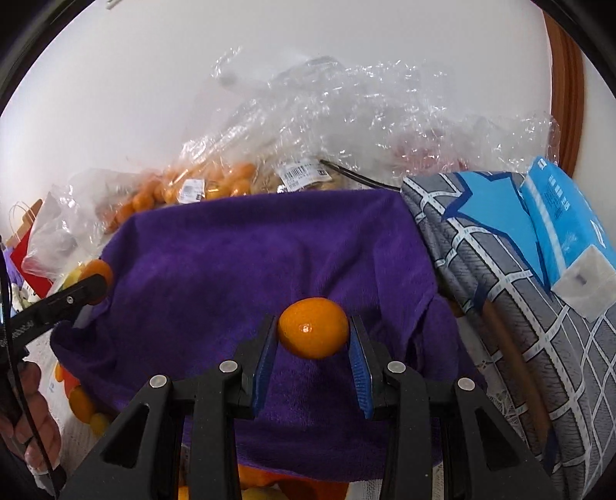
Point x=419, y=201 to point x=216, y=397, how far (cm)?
17.9
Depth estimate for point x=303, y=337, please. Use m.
0.105
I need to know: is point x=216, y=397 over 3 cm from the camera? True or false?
true
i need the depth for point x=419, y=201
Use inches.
6.6
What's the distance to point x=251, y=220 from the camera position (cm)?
23.1
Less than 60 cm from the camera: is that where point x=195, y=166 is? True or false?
true
